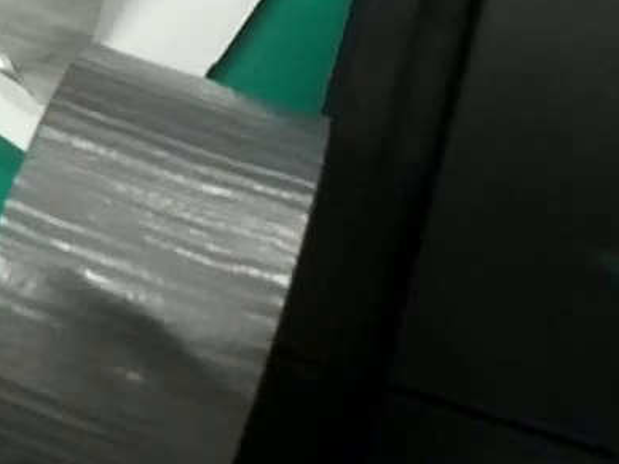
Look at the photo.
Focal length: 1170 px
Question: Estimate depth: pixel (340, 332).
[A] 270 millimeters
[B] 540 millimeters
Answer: [A] 270 millimeters

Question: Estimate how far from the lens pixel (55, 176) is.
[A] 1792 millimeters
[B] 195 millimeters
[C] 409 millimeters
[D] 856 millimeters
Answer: [B] 195 millimeters

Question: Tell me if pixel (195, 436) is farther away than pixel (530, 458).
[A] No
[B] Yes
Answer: [A] No

